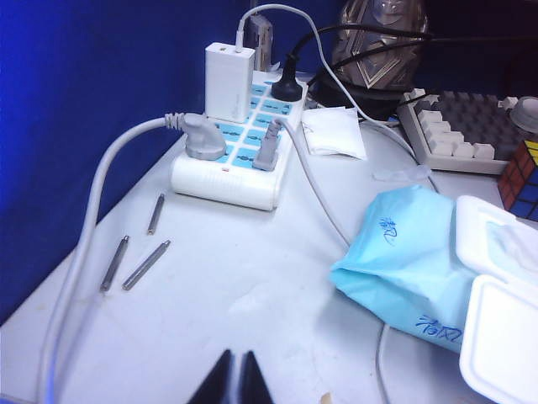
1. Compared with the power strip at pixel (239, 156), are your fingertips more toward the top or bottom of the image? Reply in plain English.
The fingertips are nearer the bottom of the image than the power strip at pixel (239, 156).
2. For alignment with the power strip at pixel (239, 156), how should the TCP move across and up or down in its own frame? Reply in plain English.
Aligning the claw with the power strip at pixel (239, 156) in gripper coordinates takes 1.1 in to the left and 2.1 in down.
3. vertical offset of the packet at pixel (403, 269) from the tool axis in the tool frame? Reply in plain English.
The up/down move of the end effector in its own frame that lines it up with the packet at pixel (403, 269) is 2.7 in down.
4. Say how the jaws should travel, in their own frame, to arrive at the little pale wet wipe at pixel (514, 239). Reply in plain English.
You'd move 6.7 in to the right, 2.7 in down and 6.0 in forward.
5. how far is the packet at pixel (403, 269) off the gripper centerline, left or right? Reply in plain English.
Should be 3.4 in to the right.
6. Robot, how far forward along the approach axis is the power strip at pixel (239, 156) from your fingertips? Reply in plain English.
Still 10.3 in.
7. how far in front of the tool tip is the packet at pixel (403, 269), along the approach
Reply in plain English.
About 4.7 in along the axis.
